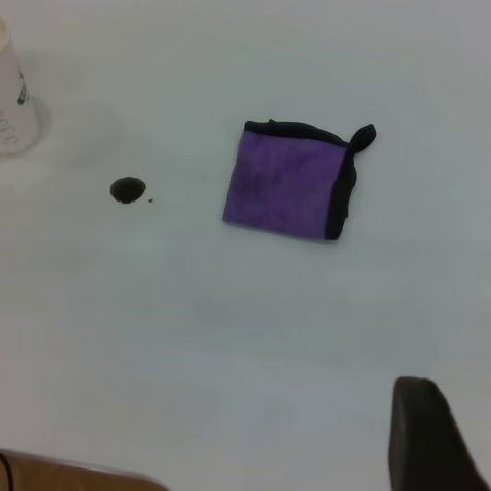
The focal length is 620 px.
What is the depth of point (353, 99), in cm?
64.7
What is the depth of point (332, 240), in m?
0.56
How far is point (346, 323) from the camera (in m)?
0.51
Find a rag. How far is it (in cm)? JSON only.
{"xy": [284, 184], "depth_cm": 58.2}
